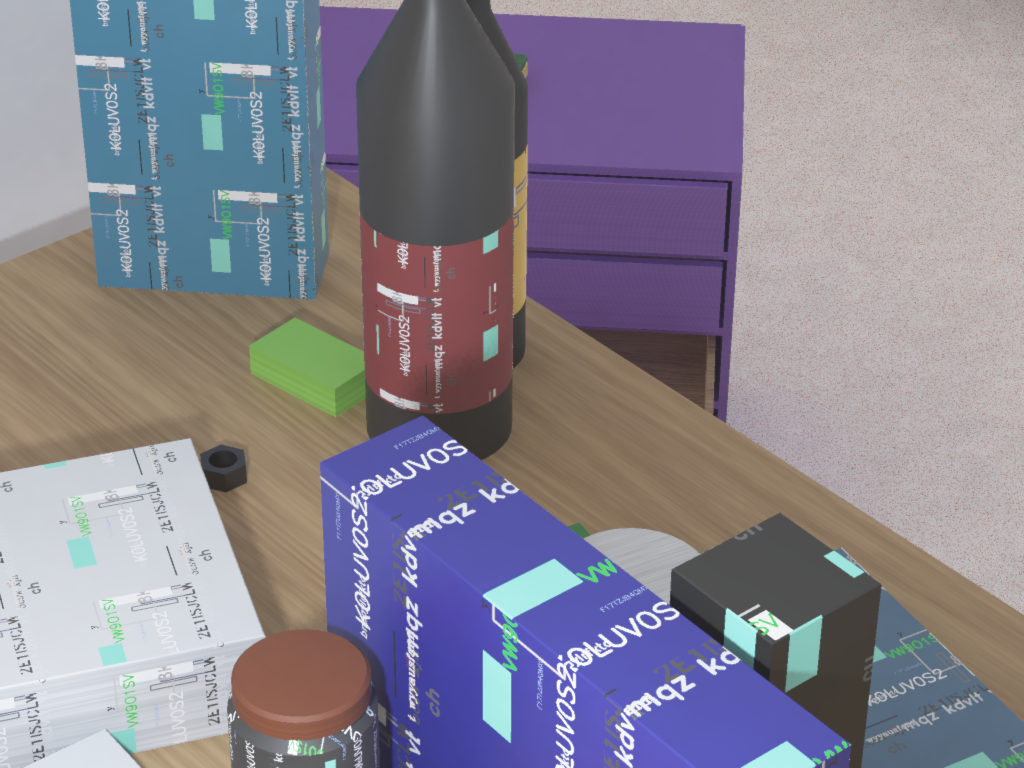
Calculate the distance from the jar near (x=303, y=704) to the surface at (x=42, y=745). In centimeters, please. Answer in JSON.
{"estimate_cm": 19}
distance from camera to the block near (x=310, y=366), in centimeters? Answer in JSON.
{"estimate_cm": 162}
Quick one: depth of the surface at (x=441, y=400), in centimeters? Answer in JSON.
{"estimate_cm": 155}
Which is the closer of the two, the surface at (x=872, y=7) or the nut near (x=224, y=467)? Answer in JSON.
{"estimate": "nut near (x=224, y=467)"}
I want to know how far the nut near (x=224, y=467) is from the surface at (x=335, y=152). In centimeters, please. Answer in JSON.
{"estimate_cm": 116}
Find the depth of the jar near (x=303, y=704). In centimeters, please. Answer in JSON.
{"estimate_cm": 123}
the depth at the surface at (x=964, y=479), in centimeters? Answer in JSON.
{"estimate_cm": 305}
